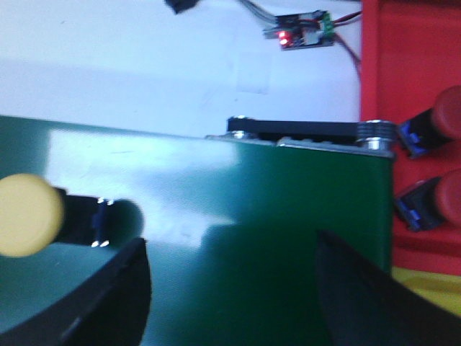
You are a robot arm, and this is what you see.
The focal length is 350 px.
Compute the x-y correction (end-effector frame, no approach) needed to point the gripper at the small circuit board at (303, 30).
Right 64 mm; up 71 mm
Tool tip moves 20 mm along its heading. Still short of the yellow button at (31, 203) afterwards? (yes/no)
Yes
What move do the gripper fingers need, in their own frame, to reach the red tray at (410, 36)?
Right 160 mm; up 66 mm; forward 247 mm
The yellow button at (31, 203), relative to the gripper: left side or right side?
Left
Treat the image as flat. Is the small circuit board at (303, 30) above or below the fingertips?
Above
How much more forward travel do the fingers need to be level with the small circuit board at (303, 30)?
About 251 mm
